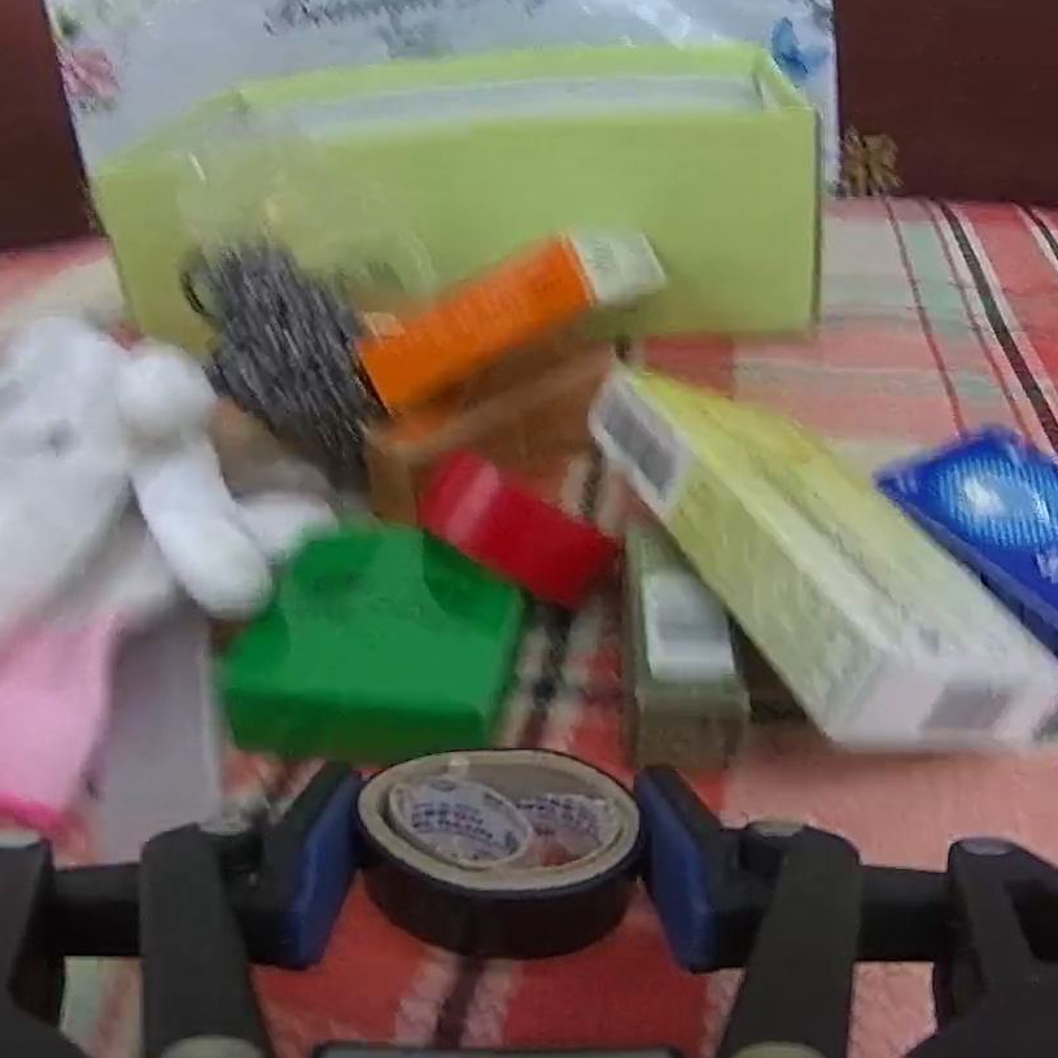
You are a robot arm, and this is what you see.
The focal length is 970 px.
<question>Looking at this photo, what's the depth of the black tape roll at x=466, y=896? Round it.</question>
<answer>roughly 11 cm</answer>
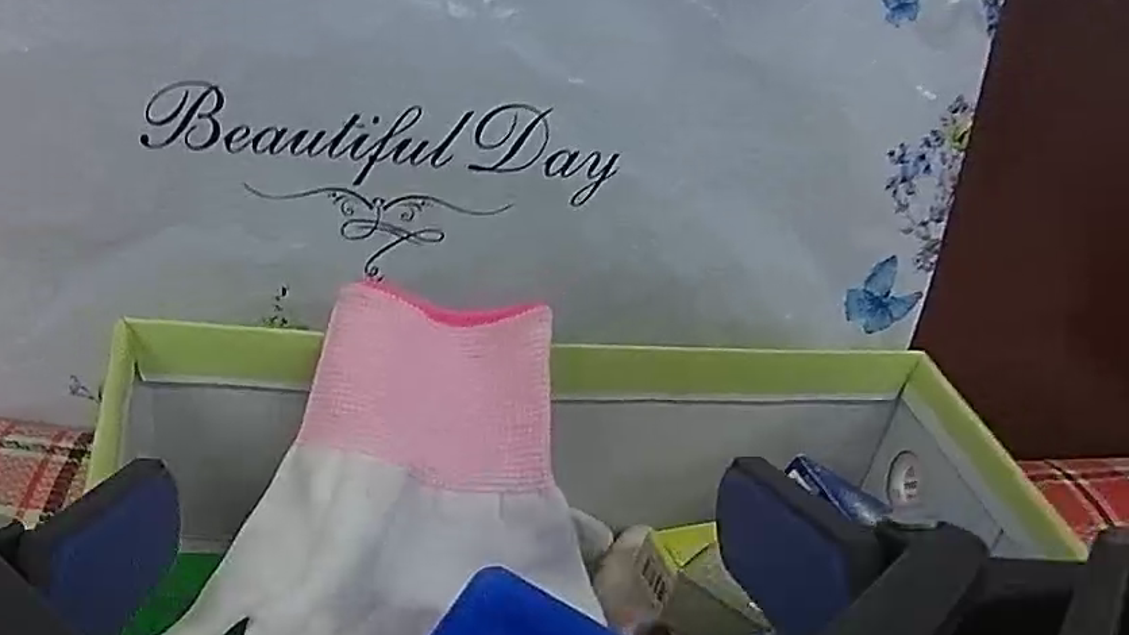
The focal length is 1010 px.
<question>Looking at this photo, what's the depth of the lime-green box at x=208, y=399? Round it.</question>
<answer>roughly 29 cm</answer>
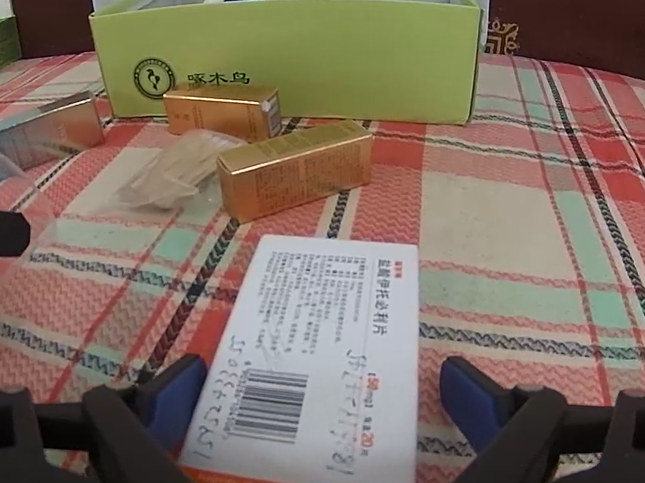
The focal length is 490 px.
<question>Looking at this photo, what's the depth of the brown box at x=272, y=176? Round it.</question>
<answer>roughly 23 cm</answer>
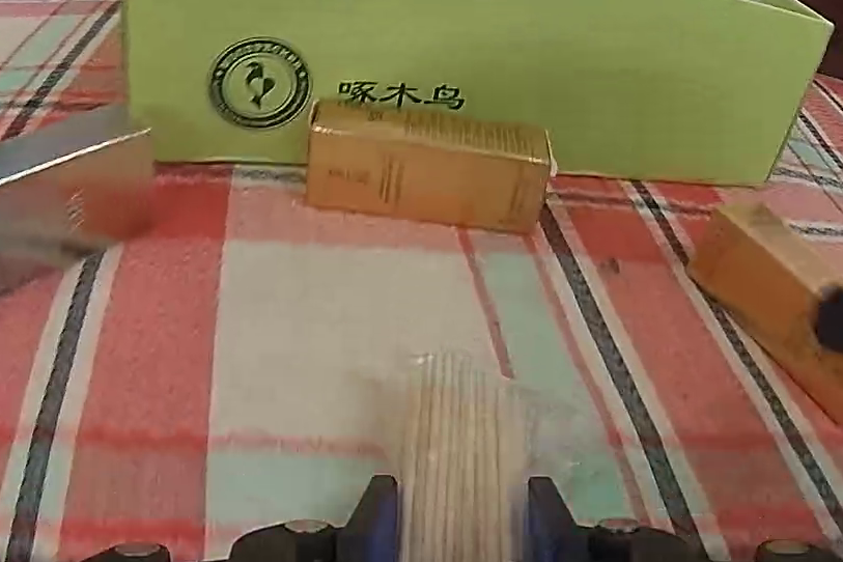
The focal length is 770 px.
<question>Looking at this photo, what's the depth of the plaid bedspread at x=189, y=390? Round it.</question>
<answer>roughly 18 cm</answer>
